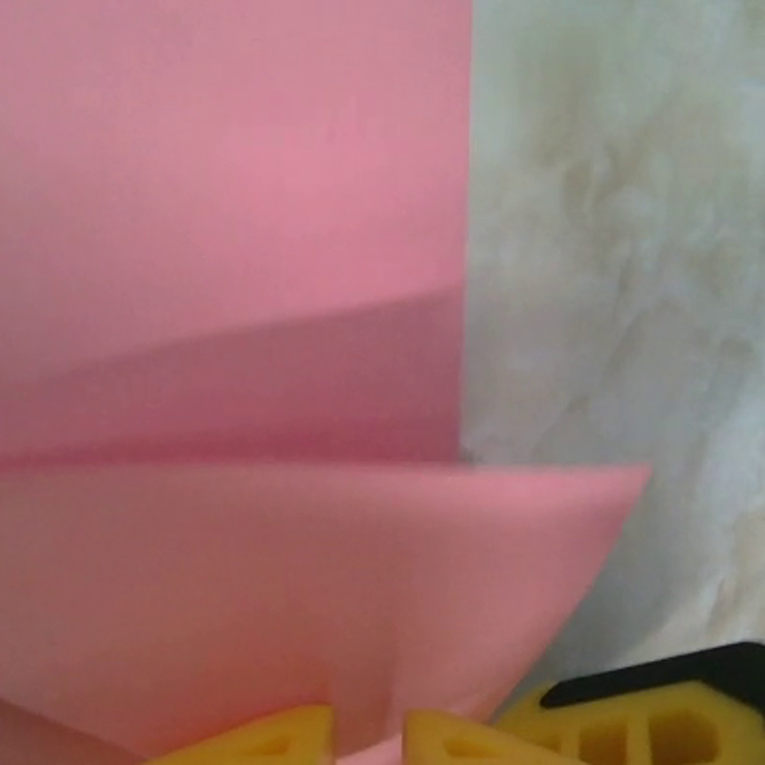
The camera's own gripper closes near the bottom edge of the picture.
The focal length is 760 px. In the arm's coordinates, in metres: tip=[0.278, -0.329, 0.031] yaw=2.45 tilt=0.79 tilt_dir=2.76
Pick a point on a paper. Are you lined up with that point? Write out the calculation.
Paper: at (185, 575)
Spot straight below the gripper: (302, 701)
Offset right in the image ≈ -0.016 m
Offset up in the image ≈ 0.022 m
Image right, in the arm's axes = (cos(yaw), sin(yaw)) = (cos(2.45), sin(2.45)) = (-0.770, 0.638)
Image up, in the arm's axes = (-sin(yaw), cos(yaw)) = (-0.638, -0.770)
Move = offset right · image right + offset up · image up = -0.016 · (-0.770, 0.638) + 0.022 · (-0.638, -0.770) = (-0.002, -0.027) m
New position = tip + move = (0.278, -0.329) + (-0.002, -0.027) = (0.276, -0.356) m
Length of the move = √((-0.002)² + (-0.027)²) = 0.027 m
Lined up (within 0.02 m)? 0.027 ≥ 0.02, so no
